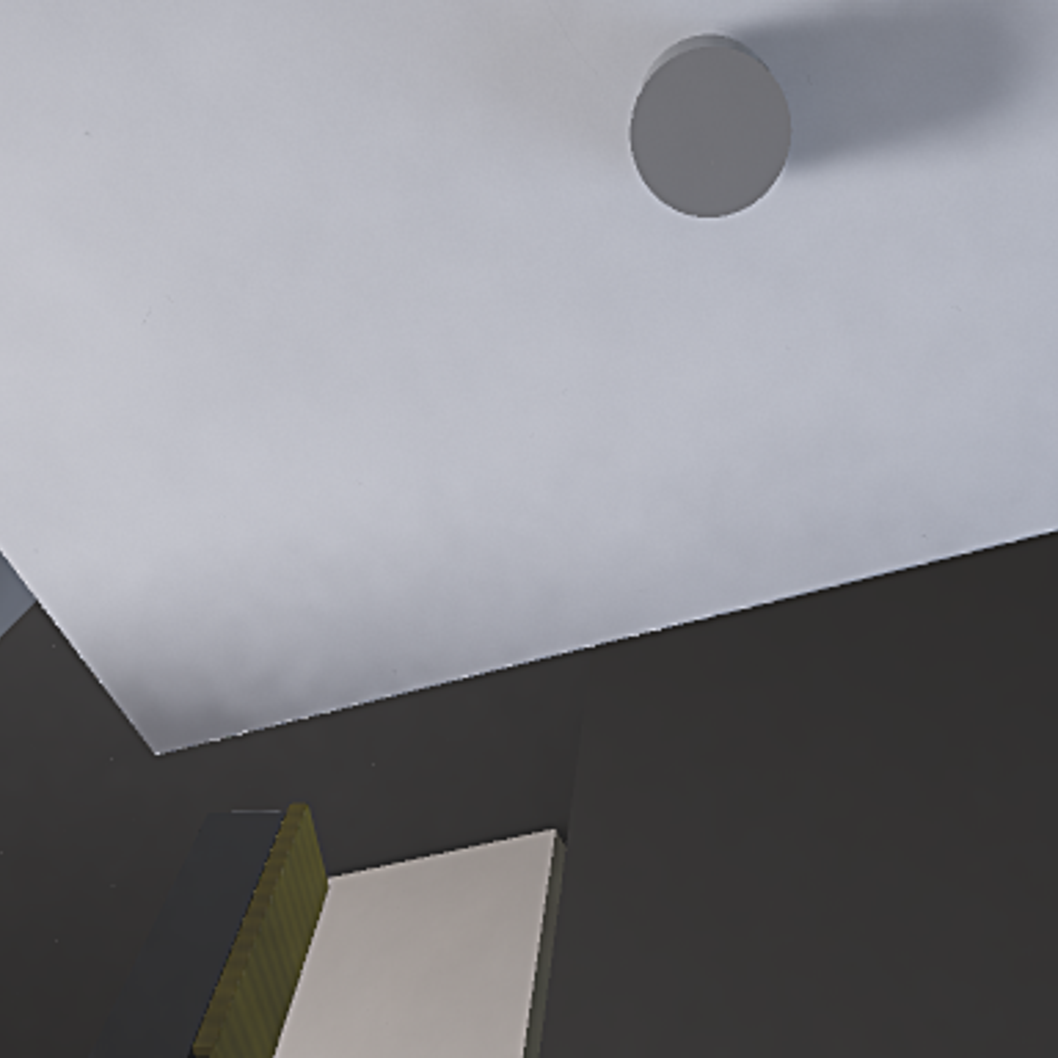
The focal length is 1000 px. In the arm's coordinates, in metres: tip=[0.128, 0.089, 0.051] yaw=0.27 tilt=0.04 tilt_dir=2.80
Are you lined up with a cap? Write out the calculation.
Cap: at (709, 128)
Spot straight below the gripper: (704, 389)
Gap right in the image ≈ -0.001 m
Gap up in the image ≈ 0.067 m
Image right, in the arm's axes = (cos(yaw), sin(yaw)) = (cos(0.27), sin(0.27)) = (0.964, 0.267)
Image up, in the arm's axes = (-sin(yaw), cos(yaw)) = (-0.267, 0.964)
Move = gap right * image right + gap up * image up = -0.001 * (0.964, 0.267) + 0.067 * (-0.267, 0.964) = (-0.019, 0.064) m
Target = tip + move = (0.128, 0.089) + (-0.019, 0.064) = (0.109, 0.153) m
Distance to move = sqrt((-0.019)^2 + 0.064^2) = 0.067 m
Lined up (within 0.02 m)? 0.067 >= 0.02, so no
